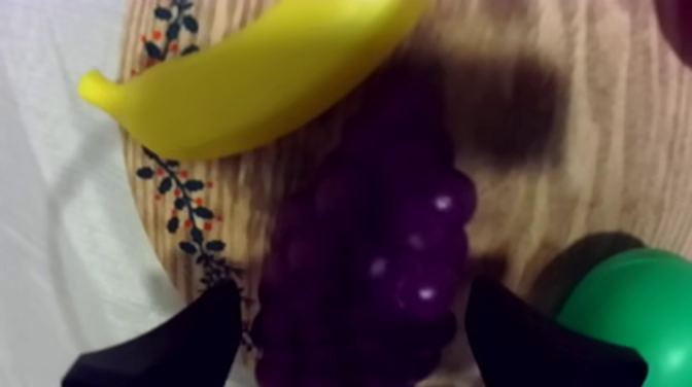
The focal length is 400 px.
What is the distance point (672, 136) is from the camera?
12.6 cm

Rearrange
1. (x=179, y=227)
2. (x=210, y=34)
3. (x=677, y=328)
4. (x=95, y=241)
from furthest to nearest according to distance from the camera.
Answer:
1. (x=95, y=241)
2. (x=179, y=227)
3. (x=210, y=34)
4. (x=677, y=328)

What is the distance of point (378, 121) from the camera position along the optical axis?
0.378 feet

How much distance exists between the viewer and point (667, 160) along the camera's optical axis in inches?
5.11

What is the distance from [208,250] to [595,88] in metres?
0.175

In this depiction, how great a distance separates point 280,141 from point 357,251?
0.058 meters

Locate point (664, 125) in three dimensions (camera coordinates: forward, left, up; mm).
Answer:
(125, -134, 30)

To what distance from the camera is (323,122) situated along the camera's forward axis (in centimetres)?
14.2

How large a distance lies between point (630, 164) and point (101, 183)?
249 millimetres

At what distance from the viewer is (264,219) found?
16.0cm

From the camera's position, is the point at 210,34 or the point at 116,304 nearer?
the point at 210,34

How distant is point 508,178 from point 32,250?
0.284m

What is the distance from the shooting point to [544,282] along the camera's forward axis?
15.2 cm

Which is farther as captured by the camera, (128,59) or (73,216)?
(73,216)

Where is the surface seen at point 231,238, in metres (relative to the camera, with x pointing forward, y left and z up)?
(0.165, 0.049, -0.018)

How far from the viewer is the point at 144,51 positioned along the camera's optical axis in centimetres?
14.6

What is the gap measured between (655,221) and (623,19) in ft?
0.290

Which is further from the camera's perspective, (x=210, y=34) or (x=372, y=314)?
(x=210, y=34)

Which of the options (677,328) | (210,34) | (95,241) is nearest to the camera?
(677,328)

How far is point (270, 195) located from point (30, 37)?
0.571 feet

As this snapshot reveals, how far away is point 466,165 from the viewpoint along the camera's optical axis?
0.466ft

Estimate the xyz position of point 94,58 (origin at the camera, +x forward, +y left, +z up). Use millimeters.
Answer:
(158, 123, 68)

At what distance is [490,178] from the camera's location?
0.143 metres
